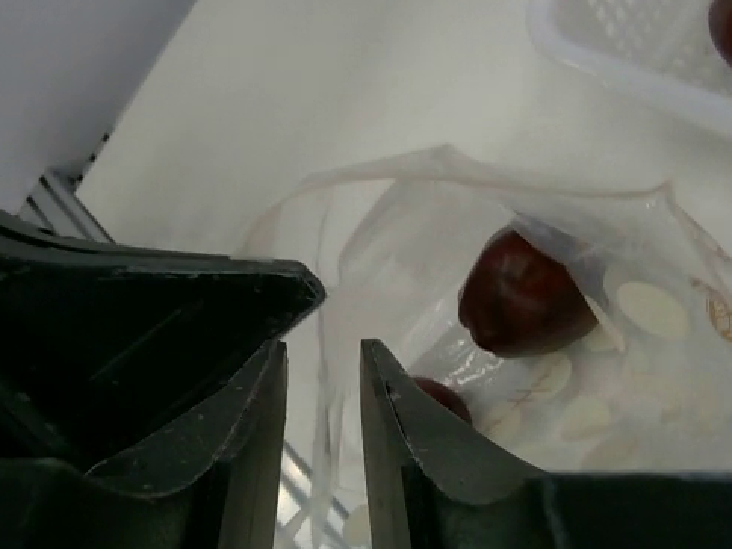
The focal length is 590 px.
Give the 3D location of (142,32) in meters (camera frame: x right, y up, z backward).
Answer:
(-0.271, 0.294, -0.701)

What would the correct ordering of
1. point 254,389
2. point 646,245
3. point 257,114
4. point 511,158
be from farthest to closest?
point 257,114, point 511,158, point 646,245, point 254,389

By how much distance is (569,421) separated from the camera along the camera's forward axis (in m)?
0.358

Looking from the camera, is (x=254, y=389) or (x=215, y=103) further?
(x=215, y=103)

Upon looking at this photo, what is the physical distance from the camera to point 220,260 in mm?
173

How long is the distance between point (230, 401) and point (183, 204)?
0.505 m

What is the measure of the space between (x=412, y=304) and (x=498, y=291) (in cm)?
10.0

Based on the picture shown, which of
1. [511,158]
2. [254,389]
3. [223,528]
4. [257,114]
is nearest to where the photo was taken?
[223,528]

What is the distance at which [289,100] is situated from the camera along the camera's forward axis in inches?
21.09

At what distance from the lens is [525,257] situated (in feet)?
1.088

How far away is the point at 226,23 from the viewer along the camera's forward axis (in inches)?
24.02

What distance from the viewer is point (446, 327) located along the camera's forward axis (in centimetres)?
40.8

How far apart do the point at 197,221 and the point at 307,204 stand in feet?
0.415

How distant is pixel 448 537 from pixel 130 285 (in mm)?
129

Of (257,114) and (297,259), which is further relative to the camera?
(257,114)

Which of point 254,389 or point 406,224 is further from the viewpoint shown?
point 406,224

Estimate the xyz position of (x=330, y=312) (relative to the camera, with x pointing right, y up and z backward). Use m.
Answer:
(-0.028, -0.029, -0.455)

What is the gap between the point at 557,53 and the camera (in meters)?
0.308

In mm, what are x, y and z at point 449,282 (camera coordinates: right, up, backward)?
(58, -5, -416)

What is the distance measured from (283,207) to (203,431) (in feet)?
1.407

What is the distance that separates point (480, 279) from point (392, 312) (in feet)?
0.331

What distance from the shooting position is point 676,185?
0.359m

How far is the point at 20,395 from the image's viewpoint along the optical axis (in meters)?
0.141
